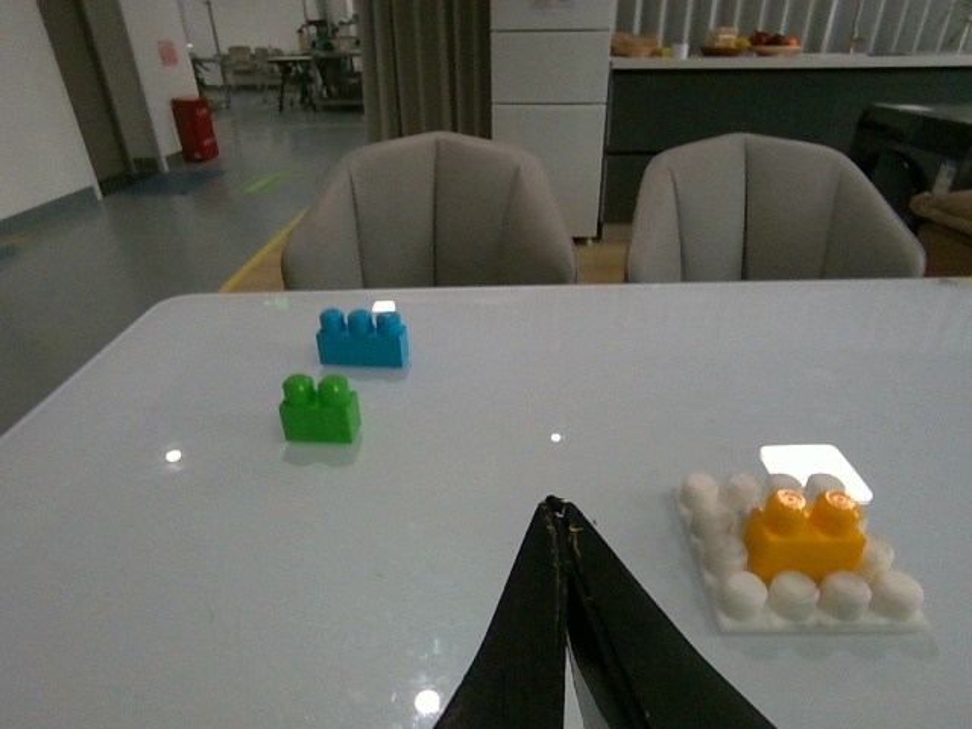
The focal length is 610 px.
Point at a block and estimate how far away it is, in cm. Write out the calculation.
Pixel: (353, 342)
Opposite edges: (316, 336), (407, 340)
Span in the image = √((407 − 316)² + (340 − 336)²) = 91 px
Actual span ≈ 10.0 cm
Distance from the camera = focal length × actual span ÷ span in the image = 610 × 10.0 ÷ 91 = 67.0 cm
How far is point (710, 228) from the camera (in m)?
1.01
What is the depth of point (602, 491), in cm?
49.3
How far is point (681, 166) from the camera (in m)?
1.00
